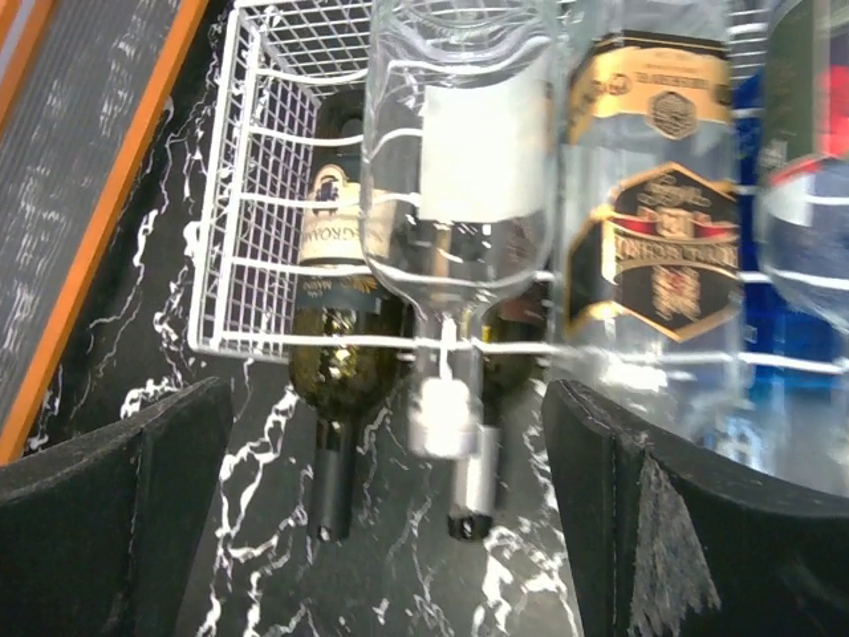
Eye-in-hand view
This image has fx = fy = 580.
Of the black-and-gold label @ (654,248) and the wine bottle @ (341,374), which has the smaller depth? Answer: That would be the black-and-gold label.
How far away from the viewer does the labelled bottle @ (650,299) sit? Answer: It's about 22.0 centimetres away.
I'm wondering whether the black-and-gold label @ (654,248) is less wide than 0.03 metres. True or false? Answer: False.
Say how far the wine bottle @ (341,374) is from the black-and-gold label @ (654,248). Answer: Roughly 20.5 centimetres in a straight line.
